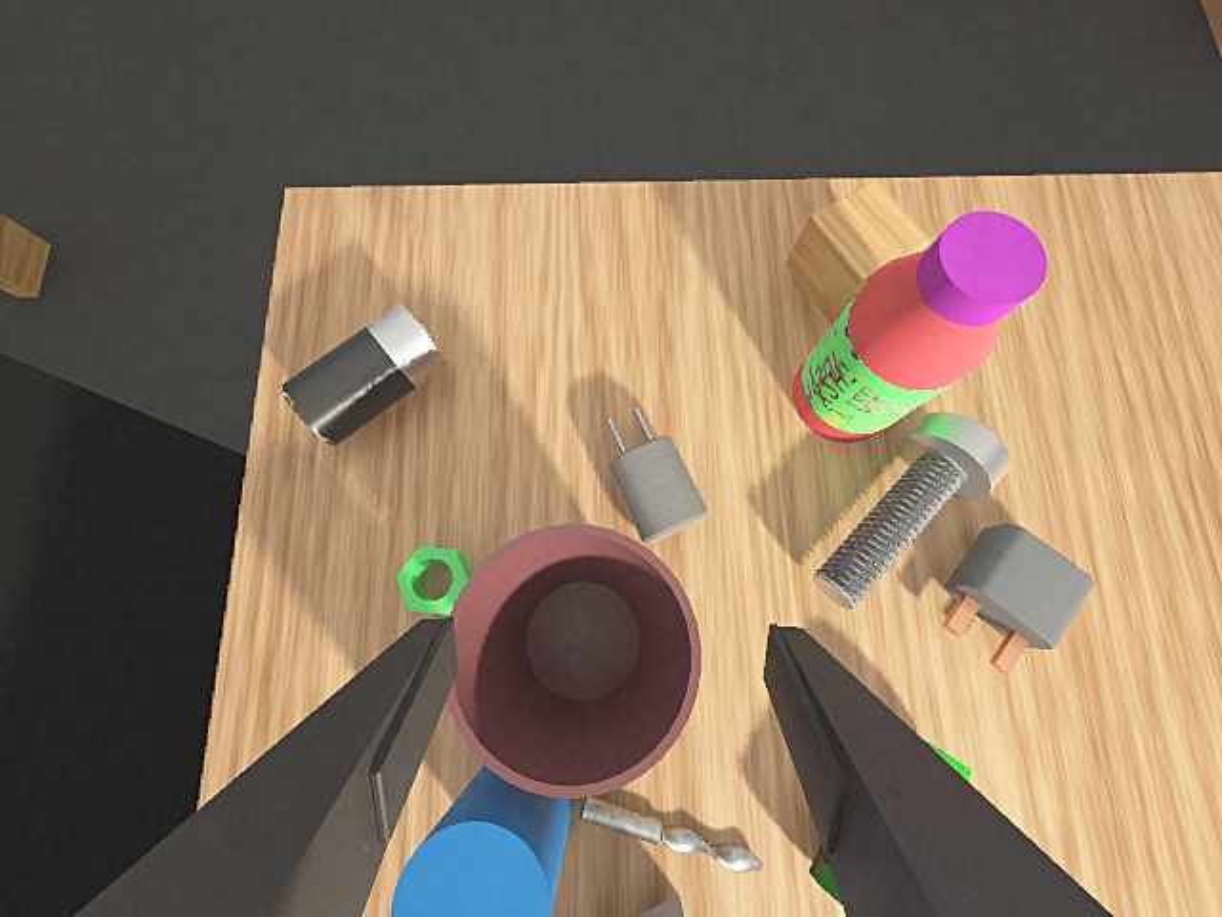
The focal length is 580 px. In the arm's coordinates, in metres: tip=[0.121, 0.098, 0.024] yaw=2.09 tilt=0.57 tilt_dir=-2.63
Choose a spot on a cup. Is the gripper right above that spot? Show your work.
Cup: at (573, 661)
Spot straight below the gripper: (610, 628)
Error right in the picture ≈ -0.014 m
Error up in the picture ≈ -0.013 m
Picture right, in the arm's axes = (cos(yaw), sin(yaw)) = (cos(2.09), sin(2.09)) = (-0.496, 0.868)
Picture up, in the arm's axes = (-sin(yaw), cos(yaw)) = (-0.868, -0.496)
Move = error right × picture right + error up × picture up = -0.014 × (-0.496, 0.868) + (-0.013) × (-0.868, -0.496) = (0.018, -0.006) m
New position = tip + move = (0.121, 0.098) + (0.018, -0.006) = (0.139, 0.092) m
Distance to move = √(0.018² + (-0.006)²) = 0.019 m
Lined up (within 0.02 m)? 0.019 < 0.02, so yes
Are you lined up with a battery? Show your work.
Battery: at (363, 375)
Spot straight below the gripper: (610, 628)
Error right in the picture ≈ -0.103 m
Error up in the picture ≈ 0.099 m
Picture right, in the arm's axes = (cos(yaw), sin(yaw)) = (cos(2.09), sin(2.09)) = (-0.496, 0.868)
Picture up, in the arm's axes = (-sin(yaw), cos(yaw)) = (-0.868, -0.496)
Move = error right × picture right + error up × picture up = -0.103 × (-0.496, 0.868) + 0.099 × (-0.868, -0.496) = (-0.035, -0.139) m
New position = tip + move = (0.121, 0.098) + (-0.035, -0.139) = (0.086, -0.041) m
Distance to move = √((-0.035)² + (-0.139)²) = 0.143 m
Lined up (within 0.02 m)? 0.143 ≥ 0.02, so no
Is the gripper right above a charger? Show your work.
Charger: at (655, 486)
Spot straight below the gripper: (610, 628)
Error right in the picture ≈ 0.017 m
Error up in the picture ≈ 0.056 m
Picture right, in the arm's axes = (cos(yaw), sin(yaw)) = (cos(2.09), sin(2.09)) = (-0.496, 0.868)
Picture up, in the arm's axes = (-sin(yaw), cos(yaw)) = (-0.868, -0.496)
Move = error right × picture right + error up × picture up = 0.017 × (-0.496, 0.868) + 0.056 × (-0.868, -0.496) = (-0.057, -0.013) m
New position = tip + move = (0.121, 0.098) + (-0.057, -0.013) = (0.064, 0.085) m
Distance to move = √((-0.057)² + (-0.013)²) = 0.058 m
Lined up (within 0.02 m)? 0.058 ≥ 0.02, so no
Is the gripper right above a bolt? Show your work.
Bolt: at (913, 499)
Spot straight below the gripper: (610, 628)
Error right in the picture ≈ 0.118 m
Error up in the picture ≈ 0.052 m
Picture right, in the arm's axes = (cos(yaw), sin(yaw)) = (cos(2.09), sin(2.09)) = (-0.496, 0.868)
Picture up, in the arm's axes = (-sin(yaw), cos(yaw)) = (-0.868, -0.496)
Move = error right × picture right + error up × picture up = 0.118 × (-0.496, 0.868) + 0.052 × (-0.868, -0.496) = (-0.104, 0.077) m
New position = tip + move = (0.121, 0.098) + (-0.104, 0.077) = (0.017, 0.175) m
Distance to move = √((-0.104)² + 0.077²) = 0.129 m
Lined up (within 0.02 m)? 0.129 ≥ 0.02, so no
